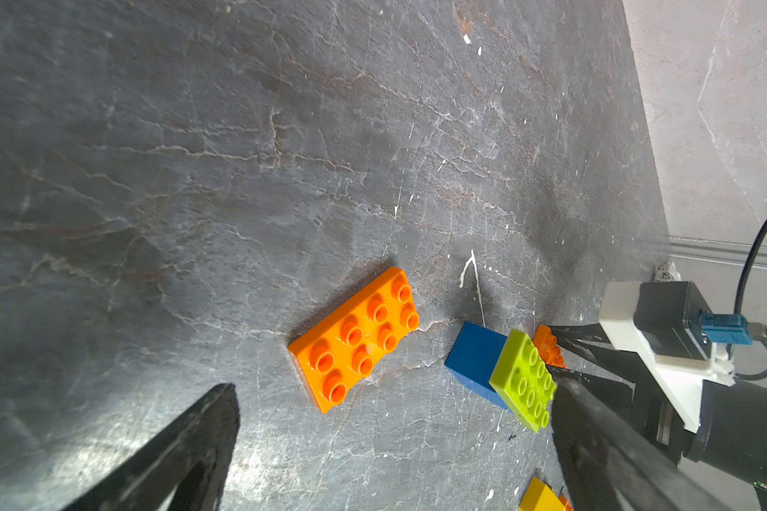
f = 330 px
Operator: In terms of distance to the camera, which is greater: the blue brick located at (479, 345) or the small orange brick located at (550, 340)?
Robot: the small orange brick
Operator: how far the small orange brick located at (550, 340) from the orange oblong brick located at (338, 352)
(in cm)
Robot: 23.1cm
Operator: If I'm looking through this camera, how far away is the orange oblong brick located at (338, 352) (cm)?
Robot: 14.4cm
